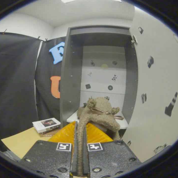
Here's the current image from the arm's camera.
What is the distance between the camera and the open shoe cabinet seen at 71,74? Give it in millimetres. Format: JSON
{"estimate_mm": 461}
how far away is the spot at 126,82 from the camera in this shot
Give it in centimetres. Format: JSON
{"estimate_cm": 54.2}
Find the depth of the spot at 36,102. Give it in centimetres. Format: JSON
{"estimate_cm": 85.8}
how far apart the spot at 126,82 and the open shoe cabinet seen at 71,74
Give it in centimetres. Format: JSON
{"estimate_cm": 38.4}
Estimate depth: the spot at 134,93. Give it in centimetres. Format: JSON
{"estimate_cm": 36.8}
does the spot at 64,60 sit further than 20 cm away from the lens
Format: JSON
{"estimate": true}
